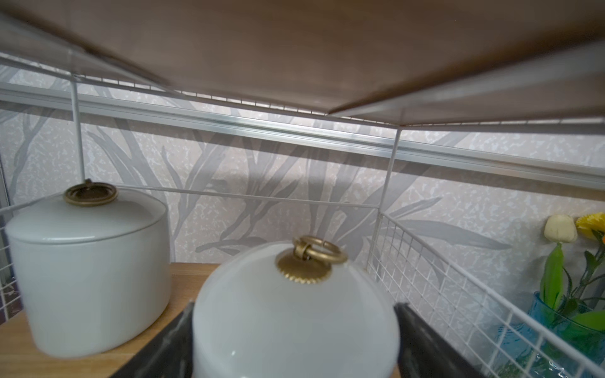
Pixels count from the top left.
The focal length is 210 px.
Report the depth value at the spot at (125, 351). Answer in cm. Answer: About 13.5 cm.
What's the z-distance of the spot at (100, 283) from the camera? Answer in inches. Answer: About 4.7 in.
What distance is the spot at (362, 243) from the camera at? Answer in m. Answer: About 0.425 m.
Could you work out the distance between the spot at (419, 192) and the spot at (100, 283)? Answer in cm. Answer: About 43.6 cm.
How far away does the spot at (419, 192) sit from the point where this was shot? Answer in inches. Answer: About 15.3 in.
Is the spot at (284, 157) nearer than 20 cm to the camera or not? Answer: No.
